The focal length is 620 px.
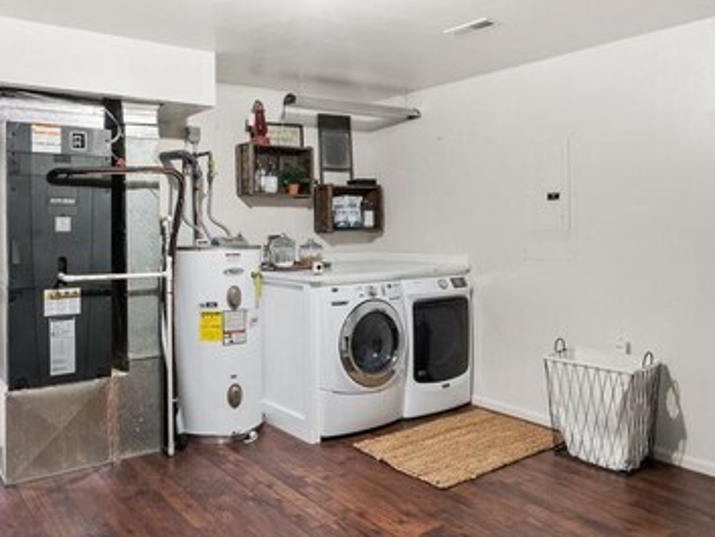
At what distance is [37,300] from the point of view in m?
2.97

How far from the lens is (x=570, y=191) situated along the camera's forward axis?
3665 millimetres

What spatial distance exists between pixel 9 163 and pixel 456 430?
2840 millimetres

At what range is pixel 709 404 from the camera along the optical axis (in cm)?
319

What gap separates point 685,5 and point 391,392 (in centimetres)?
251

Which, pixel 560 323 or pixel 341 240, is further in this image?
pixel 341 240

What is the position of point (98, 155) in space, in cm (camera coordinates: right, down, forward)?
(-136, -59, 309)

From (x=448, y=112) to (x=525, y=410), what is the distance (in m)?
2.02

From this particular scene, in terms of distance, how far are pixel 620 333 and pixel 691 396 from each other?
0.44 metres

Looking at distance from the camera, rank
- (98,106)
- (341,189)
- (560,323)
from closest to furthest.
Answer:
(98,106)
(560,323)
(341,189)

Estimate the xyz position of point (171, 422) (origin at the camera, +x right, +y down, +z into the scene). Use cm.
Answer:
(-102, 83, 335)

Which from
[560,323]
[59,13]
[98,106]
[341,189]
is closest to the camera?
[59,13]

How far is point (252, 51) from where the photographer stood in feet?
10.9

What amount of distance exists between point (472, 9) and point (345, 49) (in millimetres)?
838

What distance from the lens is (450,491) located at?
9.77 ft

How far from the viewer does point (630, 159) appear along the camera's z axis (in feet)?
11.1

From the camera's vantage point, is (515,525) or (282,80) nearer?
(515,525)

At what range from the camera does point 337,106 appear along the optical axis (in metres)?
4.07

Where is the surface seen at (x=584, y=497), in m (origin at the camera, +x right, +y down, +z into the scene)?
(1.01, 1.02, 2.95)

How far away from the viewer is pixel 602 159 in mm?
3505

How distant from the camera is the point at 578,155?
3612 millimetres

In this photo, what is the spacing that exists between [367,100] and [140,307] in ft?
8.02
